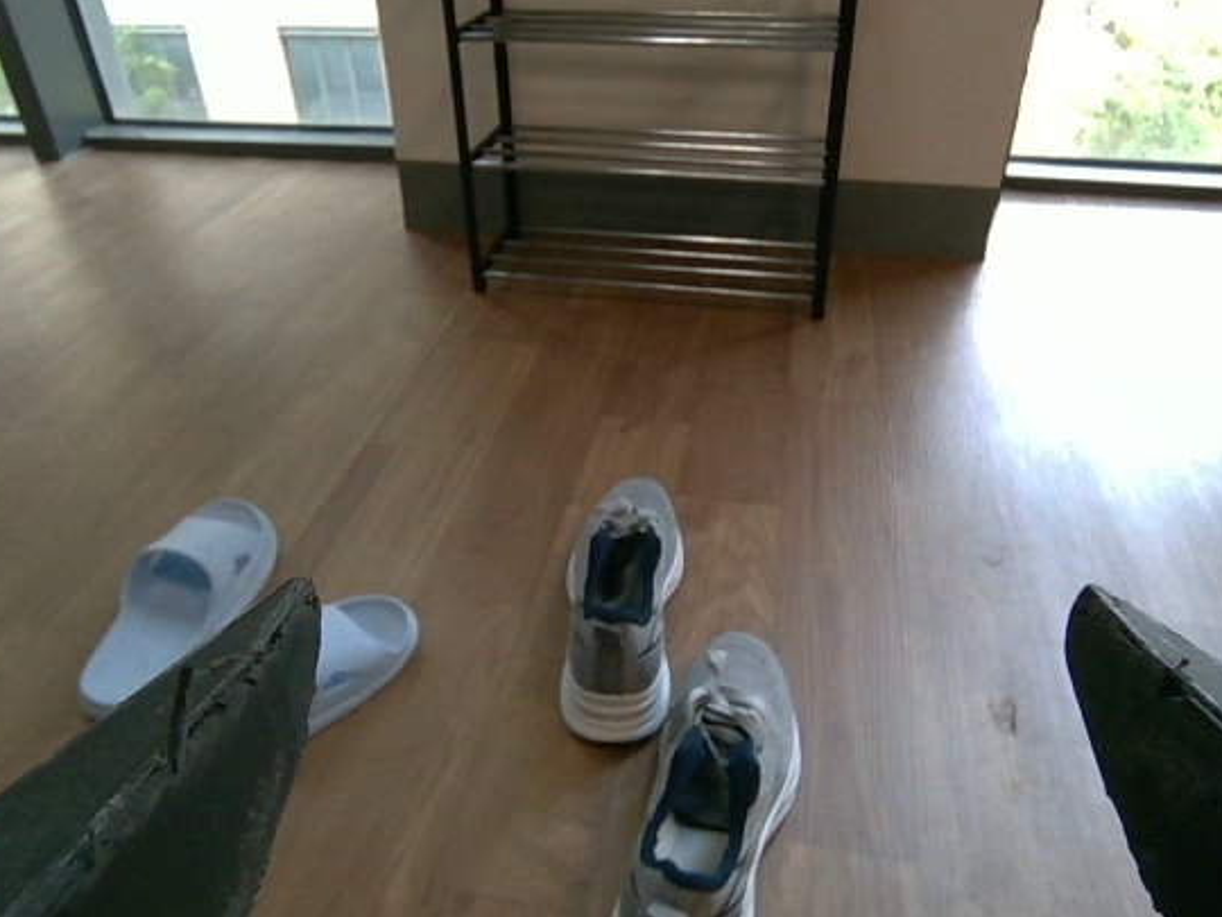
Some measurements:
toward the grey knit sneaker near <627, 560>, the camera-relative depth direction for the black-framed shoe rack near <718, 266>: closer
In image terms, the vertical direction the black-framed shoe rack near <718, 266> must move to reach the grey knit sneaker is down.
